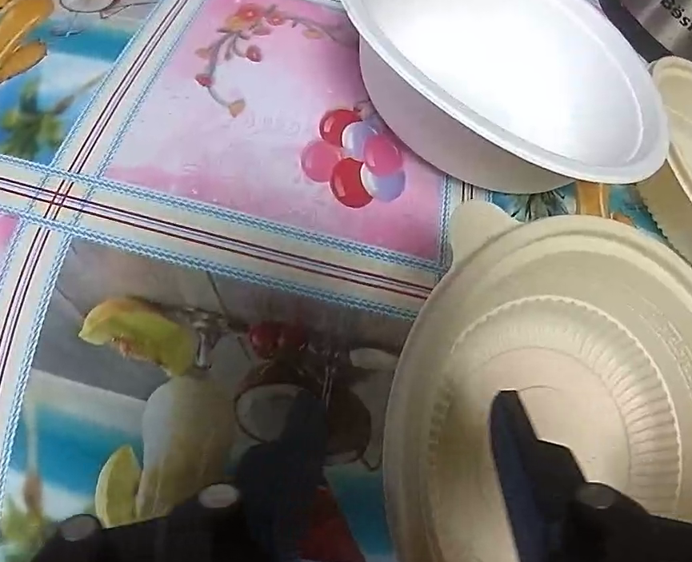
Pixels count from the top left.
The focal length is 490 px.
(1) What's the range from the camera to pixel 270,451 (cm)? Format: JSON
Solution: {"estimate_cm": 9.0}
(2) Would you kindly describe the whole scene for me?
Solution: A table is covered with a colourful printed cloth showing fruit, balloons and flowers in panels divided by striped bands. A white bowl and a beige, ridged round piece of tableware rest on it, with part of another beige item and a dark and metallic object at the upper right. Two dark gripper fingers reach in from the bottom.
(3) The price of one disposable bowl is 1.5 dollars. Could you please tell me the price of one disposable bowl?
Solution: 1.5 dollars
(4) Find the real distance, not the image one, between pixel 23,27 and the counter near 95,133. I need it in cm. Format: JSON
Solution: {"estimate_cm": 8.2}
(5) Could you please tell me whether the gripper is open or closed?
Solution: The gripper is open, with a clear gap between its two dark fingers.
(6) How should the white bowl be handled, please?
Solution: Grip it gently by the rim and keep it level so that it doesn't tip or get squashed.
